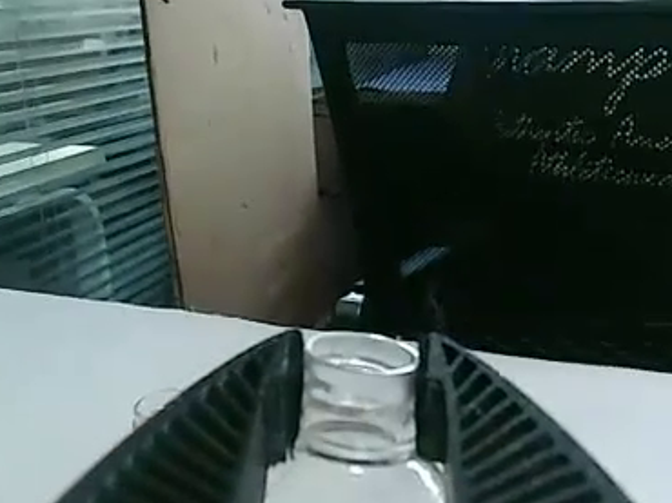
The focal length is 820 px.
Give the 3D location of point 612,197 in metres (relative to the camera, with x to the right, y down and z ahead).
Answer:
(0.234, -0.046, 0.675)

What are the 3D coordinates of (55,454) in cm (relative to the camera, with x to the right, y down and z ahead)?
(-13.7, 10.0, 41.9)

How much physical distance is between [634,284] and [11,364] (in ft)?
1.641

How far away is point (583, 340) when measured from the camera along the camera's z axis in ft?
2.483

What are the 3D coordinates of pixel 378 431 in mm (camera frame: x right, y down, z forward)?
(7, 29, 135)

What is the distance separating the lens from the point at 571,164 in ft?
2.199

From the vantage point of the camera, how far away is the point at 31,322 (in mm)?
570

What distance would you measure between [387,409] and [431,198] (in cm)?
61.5

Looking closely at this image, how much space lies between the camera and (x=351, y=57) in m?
0.691

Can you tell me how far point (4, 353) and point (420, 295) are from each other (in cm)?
39.3

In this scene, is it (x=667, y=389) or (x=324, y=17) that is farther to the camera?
(x=324, y=17)

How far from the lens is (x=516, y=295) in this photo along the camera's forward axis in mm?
758

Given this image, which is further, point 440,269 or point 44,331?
point 440,269

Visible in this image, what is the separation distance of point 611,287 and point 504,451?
657 millimetres

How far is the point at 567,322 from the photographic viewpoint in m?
0.755

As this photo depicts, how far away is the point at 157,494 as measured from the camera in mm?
97

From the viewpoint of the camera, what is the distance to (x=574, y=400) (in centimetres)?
47.3

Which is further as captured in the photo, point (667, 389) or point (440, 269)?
point (440, 269)

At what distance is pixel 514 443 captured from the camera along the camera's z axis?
105 millimetres

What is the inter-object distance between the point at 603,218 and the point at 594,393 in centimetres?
25.0

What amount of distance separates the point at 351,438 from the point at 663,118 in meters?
0.565
